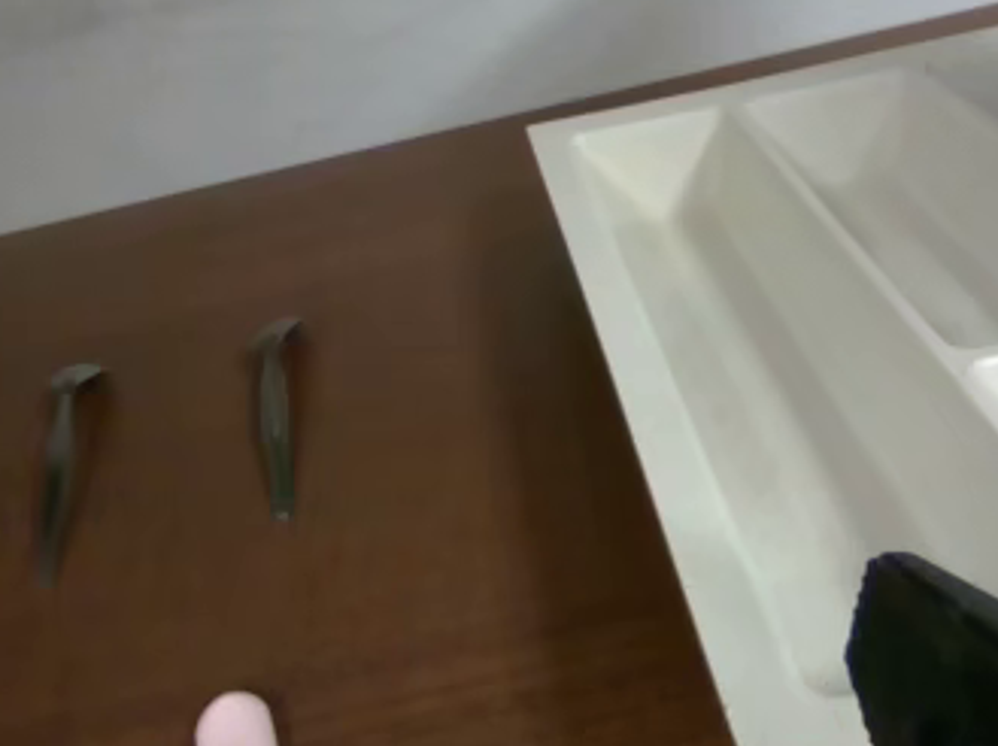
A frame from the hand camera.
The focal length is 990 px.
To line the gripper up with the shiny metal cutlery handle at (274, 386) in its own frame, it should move 5 cm left and 16 cm down.
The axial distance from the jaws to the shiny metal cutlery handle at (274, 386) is 29 cm.
